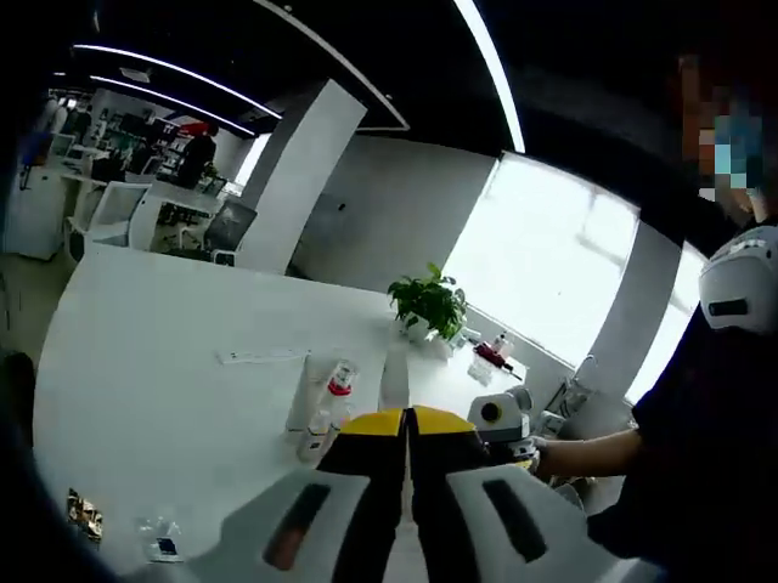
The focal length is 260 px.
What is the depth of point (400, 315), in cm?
114.5
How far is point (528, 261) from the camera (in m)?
2.315
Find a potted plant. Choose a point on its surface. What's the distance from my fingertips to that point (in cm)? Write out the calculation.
Where the fingertips would meet: pixel (388, 390), depth ~ 12.4 cm
Potted plant: pixel (430, 304), depth ~ 113.4 cm
Forward = object depth - fingertip depth = 113.4 - 12.4 = 101.0 cm
Right of the fingertips ~ 16.9 cm
Down from the fingertips ~ 0.6 cm
Straight-line distance = sqrt(forward**2 + right**2 + down**2) = sqrt(101.0**2 + 16.9**2 + 0.6**2) = 102.4 cm
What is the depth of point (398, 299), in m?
1.219
